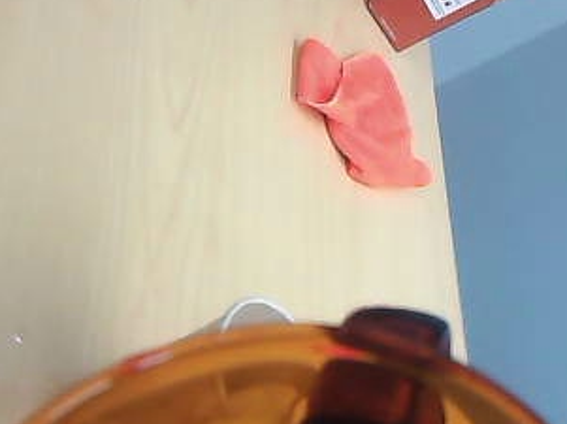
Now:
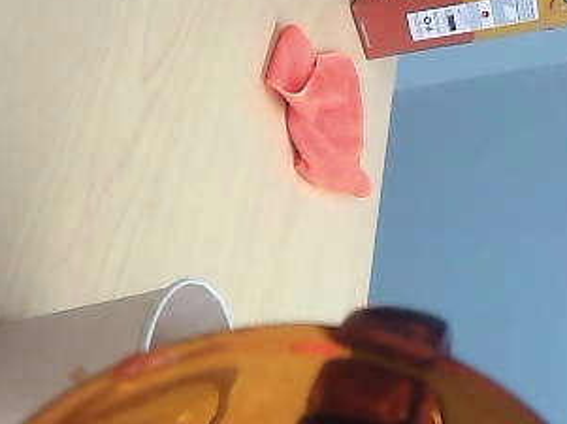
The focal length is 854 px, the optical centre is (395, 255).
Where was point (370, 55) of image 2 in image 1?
[398, 46]
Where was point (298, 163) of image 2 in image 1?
[350, 168]
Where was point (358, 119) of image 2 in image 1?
[401, 111]
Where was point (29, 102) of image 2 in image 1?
[67, 176]
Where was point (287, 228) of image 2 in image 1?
[355, 234]
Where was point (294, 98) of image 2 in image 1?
[329, 108]
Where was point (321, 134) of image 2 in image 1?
[365, 136]
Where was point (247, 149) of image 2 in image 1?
[295, 168]
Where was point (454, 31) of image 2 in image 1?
out of view
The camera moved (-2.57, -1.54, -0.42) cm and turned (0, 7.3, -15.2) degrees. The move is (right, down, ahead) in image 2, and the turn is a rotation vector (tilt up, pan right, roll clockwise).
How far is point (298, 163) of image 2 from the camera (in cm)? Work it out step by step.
Match in image 1: (350, 168)
Lens distortion: small
Corrected for the turn = (350, 168) rotated by (0, -7.3, 15.2) degrees = (266, 143)
Disparity in x = 266 - 298 = -32 px
Pixels from centre = 266 - 395 = -129 px
Depth = (focal length * move right - pixels from centre * move ahead) / disparity = (854 * (-2.57) - (-129) * (-0.42)) / (-32) = (-2194.78 - 54.18) / (-32) = -2248.96 / (-32) = 70.3 cm
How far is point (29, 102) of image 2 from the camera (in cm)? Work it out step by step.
Match in image 1: (67, 176)
Lens distortion: small
Corrected for the turn = (67, 176) rotated by (0, -7.3, 15.2) degrees = (-29, 68)
Disparity in x = -29 - 29 = -58 px
Pixels from centre = -29 - 395 = -424 px
Depth = (focal length * move right - pixels from centre * move ahead) / disparity = (854 * (-2.57) - (-424) * (-0.42)) / (-58) = (-2194.78 - 178.08) / (-58) = -2372.86 / (-58) = 40.9 cm
